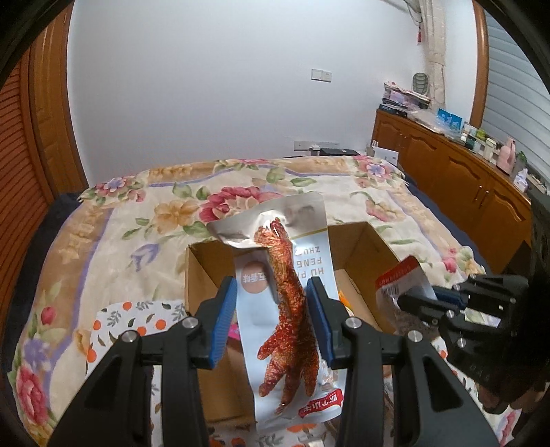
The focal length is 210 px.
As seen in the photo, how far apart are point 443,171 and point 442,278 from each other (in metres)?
1.045

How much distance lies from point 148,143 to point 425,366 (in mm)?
1737

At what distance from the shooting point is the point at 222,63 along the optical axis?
1085 mm

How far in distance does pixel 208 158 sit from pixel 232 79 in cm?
63.8

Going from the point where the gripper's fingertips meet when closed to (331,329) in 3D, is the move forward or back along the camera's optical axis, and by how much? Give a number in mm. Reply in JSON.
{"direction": "back", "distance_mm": 55}

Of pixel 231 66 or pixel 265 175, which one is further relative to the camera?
pixel 231 66

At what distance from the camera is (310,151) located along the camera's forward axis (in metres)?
1.683

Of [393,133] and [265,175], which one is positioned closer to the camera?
[265,175]

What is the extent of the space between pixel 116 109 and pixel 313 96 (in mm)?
1508

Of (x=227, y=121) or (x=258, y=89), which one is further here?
(x=227, y=121)

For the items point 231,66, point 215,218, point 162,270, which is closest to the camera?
point 162,270

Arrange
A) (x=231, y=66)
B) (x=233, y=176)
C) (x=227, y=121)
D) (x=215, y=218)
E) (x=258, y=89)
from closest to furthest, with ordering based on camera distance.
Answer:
(x=215, y=218) → (x=233, y=176) → (x=231, y=66) → (x=258, y=89) → (x=227, y=121)

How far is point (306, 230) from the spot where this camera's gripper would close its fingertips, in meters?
0.039

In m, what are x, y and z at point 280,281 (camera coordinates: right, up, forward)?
(0.004, -0.029, 0.115)

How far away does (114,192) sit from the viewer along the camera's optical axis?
0.611 m

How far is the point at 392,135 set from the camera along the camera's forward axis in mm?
1451

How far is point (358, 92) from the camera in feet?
4.615

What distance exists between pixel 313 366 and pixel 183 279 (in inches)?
14.72

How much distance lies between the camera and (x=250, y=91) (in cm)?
127.3

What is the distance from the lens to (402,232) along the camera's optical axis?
57.3cm

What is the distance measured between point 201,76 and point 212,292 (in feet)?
4.723

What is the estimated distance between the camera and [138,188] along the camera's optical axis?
64.8cm

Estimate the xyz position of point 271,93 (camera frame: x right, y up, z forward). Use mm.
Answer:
(-10, 986, 1319)

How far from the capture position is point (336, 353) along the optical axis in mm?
65

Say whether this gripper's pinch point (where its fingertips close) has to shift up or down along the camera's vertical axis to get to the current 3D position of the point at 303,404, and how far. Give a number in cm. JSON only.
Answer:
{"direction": "down", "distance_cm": 8.7}

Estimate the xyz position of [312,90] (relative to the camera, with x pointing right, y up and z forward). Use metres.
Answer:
(0.301, 1.058, 1.360)

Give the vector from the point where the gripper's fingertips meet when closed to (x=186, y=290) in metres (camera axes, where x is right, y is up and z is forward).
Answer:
(-0.103, -0.039, 0.099)
